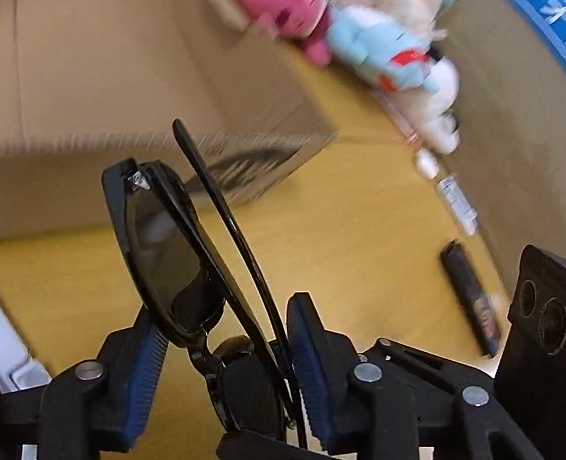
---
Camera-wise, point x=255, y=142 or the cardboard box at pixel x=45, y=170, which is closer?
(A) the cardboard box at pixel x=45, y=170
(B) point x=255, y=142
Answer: (A)
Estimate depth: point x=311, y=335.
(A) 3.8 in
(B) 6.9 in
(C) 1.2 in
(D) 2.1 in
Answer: (A)
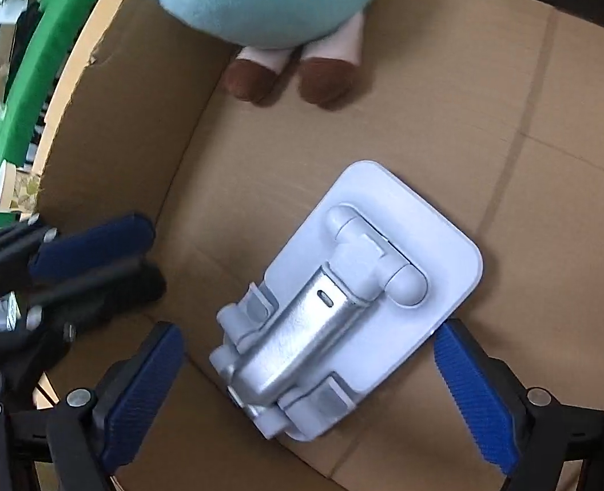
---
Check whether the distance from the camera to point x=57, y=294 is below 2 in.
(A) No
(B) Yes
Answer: (A)
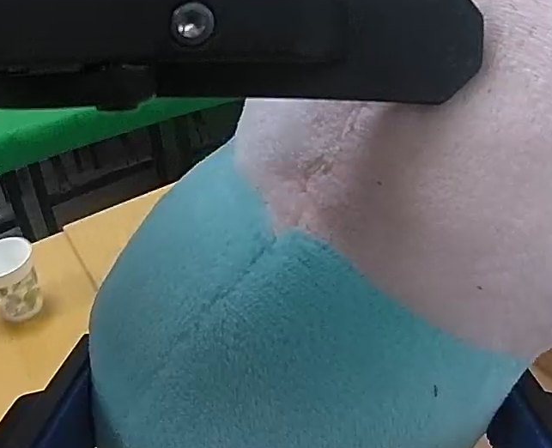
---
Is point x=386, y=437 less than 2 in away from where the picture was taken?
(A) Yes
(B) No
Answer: (B)
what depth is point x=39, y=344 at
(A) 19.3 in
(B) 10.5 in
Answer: (A)
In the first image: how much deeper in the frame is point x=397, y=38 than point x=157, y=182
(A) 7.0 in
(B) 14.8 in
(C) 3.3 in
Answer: (B)
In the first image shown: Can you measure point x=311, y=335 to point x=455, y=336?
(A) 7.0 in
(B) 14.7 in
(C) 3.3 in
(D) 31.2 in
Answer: (B)
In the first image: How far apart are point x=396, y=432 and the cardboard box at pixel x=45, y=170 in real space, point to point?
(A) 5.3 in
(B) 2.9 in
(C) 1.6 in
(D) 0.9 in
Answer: (A)
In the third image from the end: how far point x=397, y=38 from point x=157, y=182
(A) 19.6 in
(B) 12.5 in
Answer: (A)
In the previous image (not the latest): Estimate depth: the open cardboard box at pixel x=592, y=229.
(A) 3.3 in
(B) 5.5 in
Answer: (A)
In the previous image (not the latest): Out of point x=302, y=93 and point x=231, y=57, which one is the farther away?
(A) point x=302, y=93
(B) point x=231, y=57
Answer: (B)
